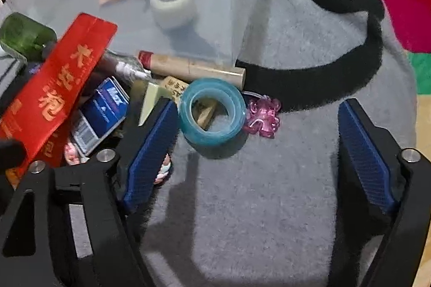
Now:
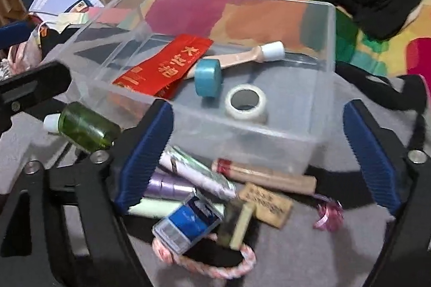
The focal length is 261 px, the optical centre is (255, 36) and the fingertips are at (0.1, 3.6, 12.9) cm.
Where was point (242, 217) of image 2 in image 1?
[148, 95]
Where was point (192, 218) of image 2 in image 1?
[103, 109]
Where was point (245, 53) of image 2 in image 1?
out of view
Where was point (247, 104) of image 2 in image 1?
out of view
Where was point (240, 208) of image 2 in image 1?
[146, 88]
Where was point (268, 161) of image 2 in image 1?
[195, 56]
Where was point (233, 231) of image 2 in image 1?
[138, 116]
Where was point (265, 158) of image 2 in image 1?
[192, 54]
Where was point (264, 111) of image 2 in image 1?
[189, 2]
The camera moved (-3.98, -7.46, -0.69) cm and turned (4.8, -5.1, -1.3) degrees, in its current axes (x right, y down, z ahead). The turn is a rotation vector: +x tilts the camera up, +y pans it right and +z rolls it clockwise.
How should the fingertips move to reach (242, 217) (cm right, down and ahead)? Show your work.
Same point in image 1: (148, 95)
Lens distortion: too large to triangulate
Estimated depth ≈ 13.8 cm
Right of the camera ≈ -0.8 cm
Down from the camera ≈ 11.6 cm
From the fingertips = (right, down, depth) - fingertips = (-0.8, 11.6, 13.8) - (0.1, 3.6, 12.9) = (-0.9, 8.0, 0.9) cm
Would the fingertips close on that exact spot? no
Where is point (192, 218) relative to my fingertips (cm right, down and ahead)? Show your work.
Same point in image 1: (103, 109)
Lens distortion: too large to triangulate
Estimated depth ≈ 14.5 cm
Right of the camera ≈ -4.4 cm
Down from the camera ≈ 12.6 cm
From the fingertips = (right, down, depth) - fingertips = (-4.4, 12.6, 14.5) - (0.1, 3.6, 12.9) = (-4.5, 9.0, 1.6) cm
Would the fingertips close on that exact spot? no
